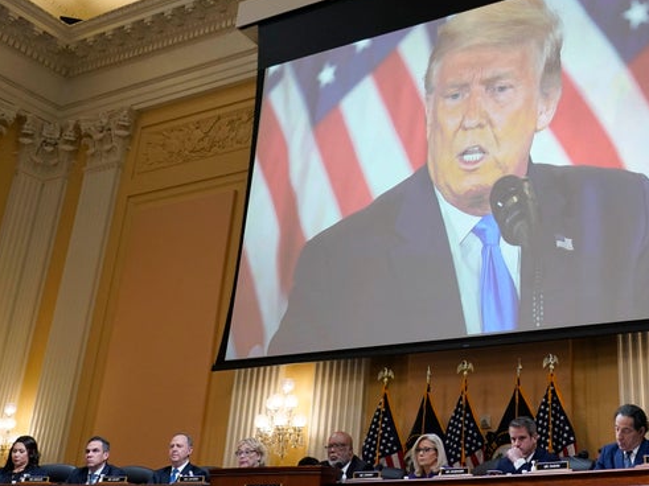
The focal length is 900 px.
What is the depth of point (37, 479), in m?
5.85
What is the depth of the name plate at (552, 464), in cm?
422.3
